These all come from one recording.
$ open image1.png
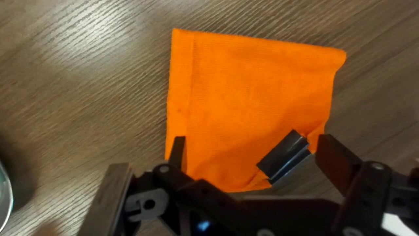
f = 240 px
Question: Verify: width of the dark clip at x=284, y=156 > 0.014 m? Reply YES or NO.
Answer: YES.

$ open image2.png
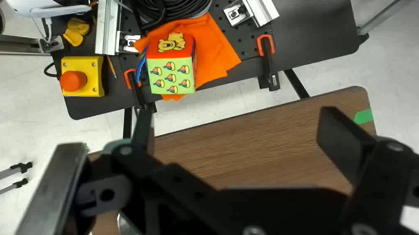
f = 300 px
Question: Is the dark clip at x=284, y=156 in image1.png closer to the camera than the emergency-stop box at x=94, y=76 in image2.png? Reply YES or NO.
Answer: YES.

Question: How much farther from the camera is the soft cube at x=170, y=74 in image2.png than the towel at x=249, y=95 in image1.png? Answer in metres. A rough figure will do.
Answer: 0.28 m.

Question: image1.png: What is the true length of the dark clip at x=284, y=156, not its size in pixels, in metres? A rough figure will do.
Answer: Around 0.05 m.

